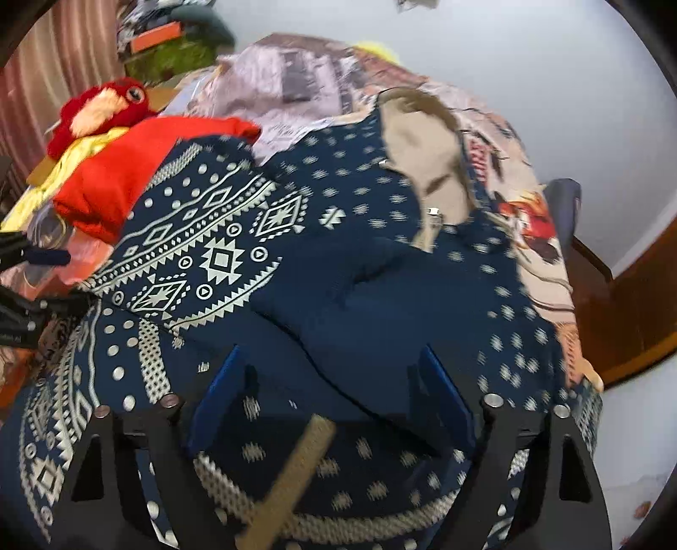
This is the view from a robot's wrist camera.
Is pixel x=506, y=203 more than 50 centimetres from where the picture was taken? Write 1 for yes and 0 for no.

0

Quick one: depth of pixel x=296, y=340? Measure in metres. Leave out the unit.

0.14

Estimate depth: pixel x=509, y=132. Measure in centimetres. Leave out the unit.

41

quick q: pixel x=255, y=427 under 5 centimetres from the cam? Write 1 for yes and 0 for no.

0

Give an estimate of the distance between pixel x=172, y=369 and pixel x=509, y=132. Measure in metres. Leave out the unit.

0.67

